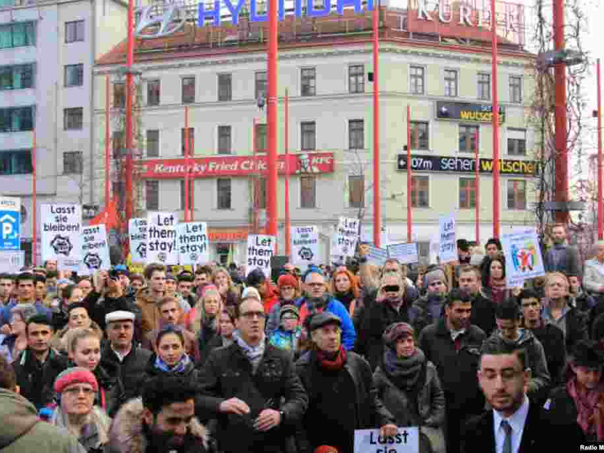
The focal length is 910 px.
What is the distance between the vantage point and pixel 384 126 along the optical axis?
5077 cm

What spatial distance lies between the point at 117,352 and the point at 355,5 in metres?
45.9

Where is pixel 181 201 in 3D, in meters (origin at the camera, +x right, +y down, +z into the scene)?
(-7.31, -1.54, 55.24)

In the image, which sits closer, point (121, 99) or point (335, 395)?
point (335, 395)

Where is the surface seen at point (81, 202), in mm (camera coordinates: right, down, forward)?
(-13870, -1504, 57182)

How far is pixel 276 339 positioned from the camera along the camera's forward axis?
8.41 meters

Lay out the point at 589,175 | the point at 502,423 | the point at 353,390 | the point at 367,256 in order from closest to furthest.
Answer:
the point at 502,423, the point at 353,390, the point at 367,256, the point at 589,175

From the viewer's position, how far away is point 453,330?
7460 millimetres

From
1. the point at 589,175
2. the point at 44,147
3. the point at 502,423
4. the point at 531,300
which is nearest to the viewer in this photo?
the point at 502,423

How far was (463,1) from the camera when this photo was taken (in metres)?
52.7

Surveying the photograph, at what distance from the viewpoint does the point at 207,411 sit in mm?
5991

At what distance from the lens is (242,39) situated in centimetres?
5432

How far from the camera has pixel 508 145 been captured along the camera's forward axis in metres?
52.6

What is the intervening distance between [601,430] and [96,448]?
9.65ft

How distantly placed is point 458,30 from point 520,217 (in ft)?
37.8

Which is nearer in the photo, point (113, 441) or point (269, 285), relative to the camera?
point (113, 441)

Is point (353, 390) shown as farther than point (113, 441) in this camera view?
Yes

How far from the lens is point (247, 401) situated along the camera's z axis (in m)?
6.07

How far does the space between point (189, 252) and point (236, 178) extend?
3634cm

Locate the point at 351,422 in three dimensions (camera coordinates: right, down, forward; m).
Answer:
(0.34, 1.35, 6.23)

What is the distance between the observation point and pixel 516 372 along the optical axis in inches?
158

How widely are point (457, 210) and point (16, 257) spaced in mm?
37767

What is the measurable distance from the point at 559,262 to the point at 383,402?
576 centimetres
